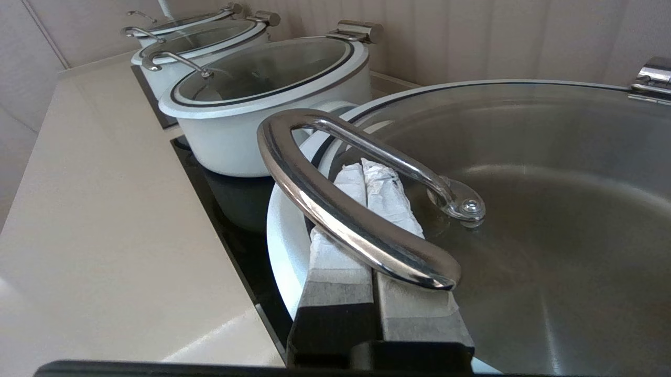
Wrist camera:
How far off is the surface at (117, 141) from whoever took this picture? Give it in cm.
69.9 cm
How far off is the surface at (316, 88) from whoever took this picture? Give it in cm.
42.2 cm
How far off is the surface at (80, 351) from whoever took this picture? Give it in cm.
31.3 cm
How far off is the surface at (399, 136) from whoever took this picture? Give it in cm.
30.4 cm
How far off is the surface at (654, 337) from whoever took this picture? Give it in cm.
20.3 cm
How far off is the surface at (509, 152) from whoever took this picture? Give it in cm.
31.0 cm
